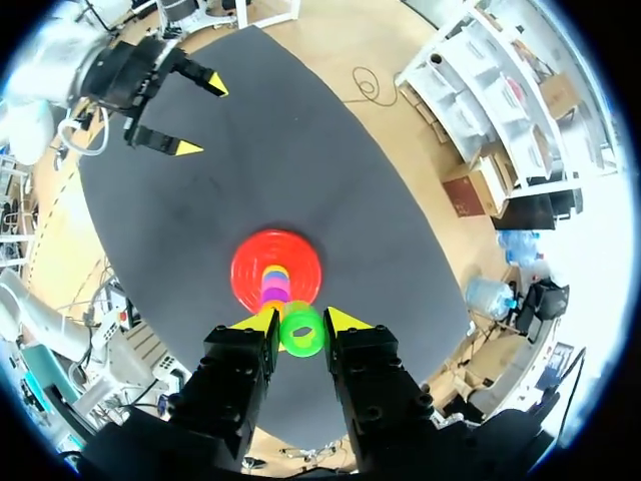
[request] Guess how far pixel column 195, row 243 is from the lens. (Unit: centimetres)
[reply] 38.0
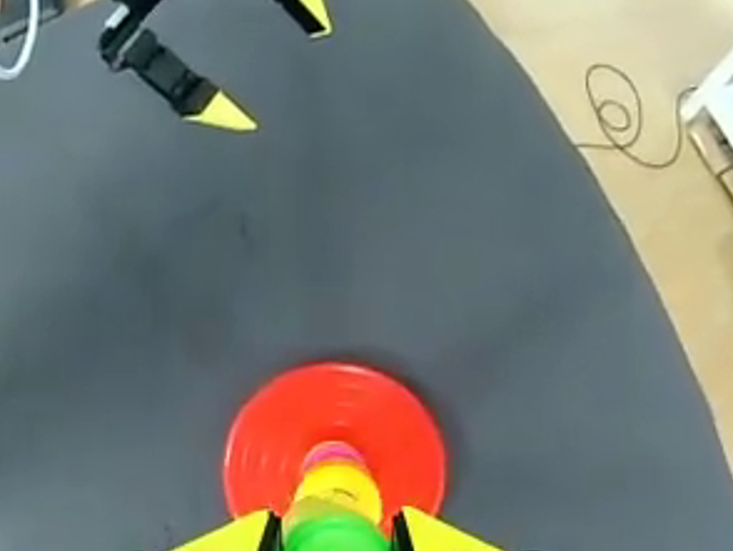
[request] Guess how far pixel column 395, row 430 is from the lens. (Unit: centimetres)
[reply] 38.5
